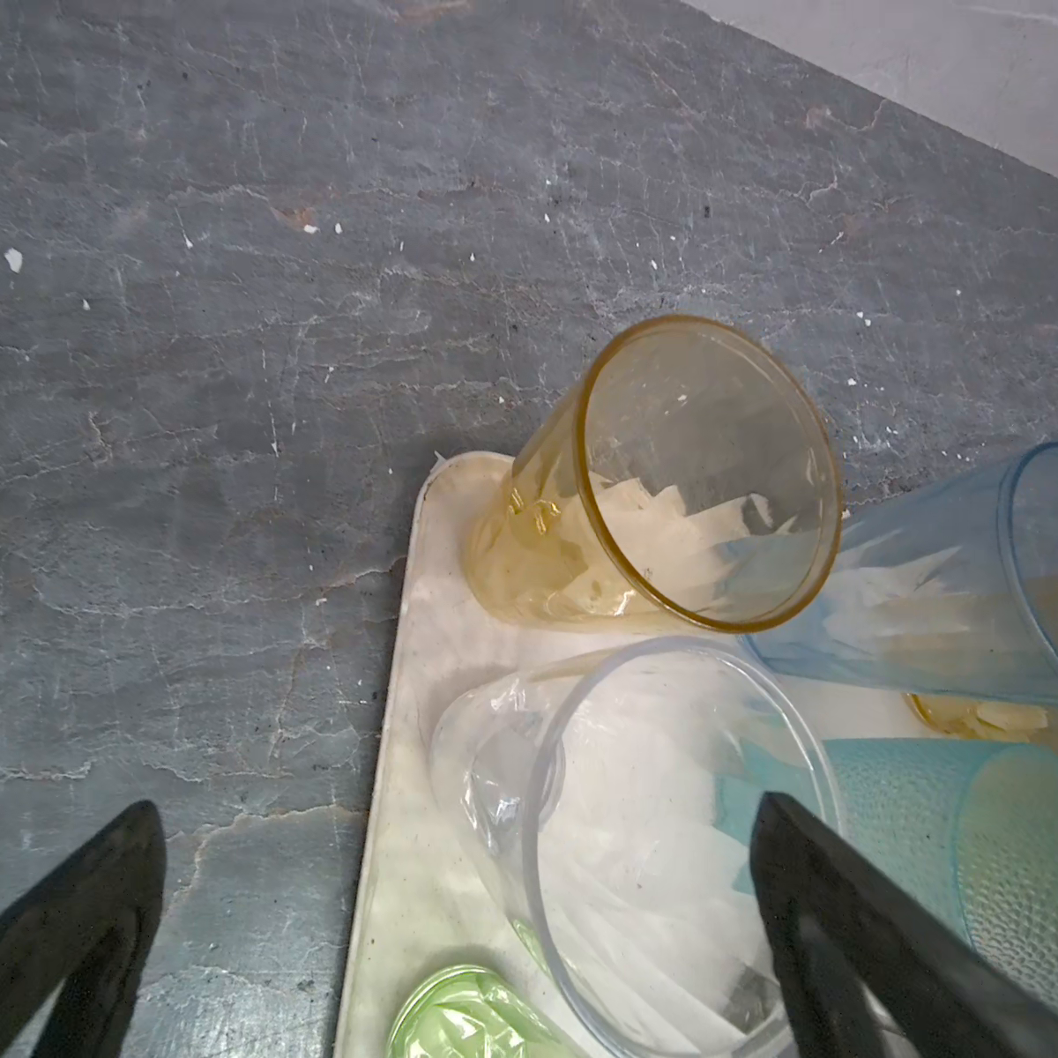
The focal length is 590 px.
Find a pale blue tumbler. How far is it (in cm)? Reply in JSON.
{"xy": [1000, 589], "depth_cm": 18.7}
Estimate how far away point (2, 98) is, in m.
0.277
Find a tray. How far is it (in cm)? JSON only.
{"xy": [429, 920], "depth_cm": 23.8}
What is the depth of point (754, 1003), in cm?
13.5
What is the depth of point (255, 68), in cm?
31.9
